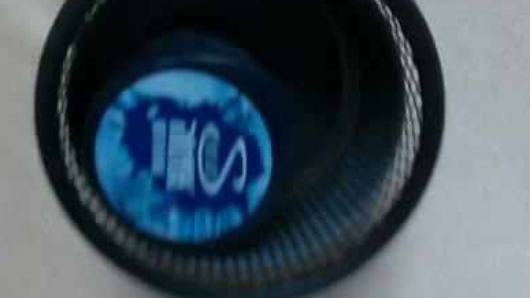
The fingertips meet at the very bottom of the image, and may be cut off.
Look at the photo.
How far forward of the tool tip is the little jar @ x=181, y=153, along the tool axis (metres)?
0.064

